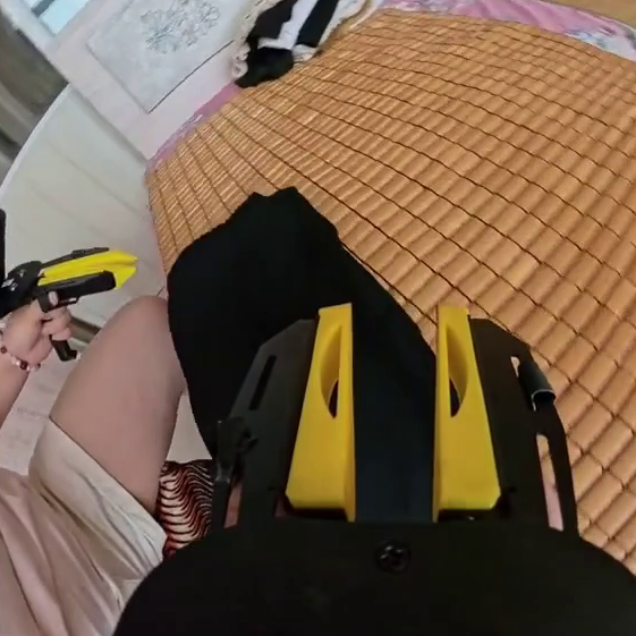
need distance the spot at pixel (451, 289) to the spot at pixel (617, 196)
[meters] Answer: 0.225 metres
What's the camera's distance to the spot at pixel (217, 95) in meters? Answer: 0.906 metres
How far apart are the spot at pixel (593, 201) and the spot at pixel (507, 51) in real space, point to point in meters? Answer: 0.386 metres
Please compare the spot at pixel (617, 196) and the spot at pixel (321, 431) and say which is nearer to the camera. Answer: The spot at pixel (321, 431)
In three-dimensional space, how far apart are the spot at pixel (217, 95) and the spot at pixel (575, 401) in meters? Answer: 1.210 metres
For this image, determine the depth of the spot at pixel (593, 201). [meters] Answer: 0.242 metres
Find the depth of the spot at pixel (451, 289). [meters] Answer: 0.294 metres
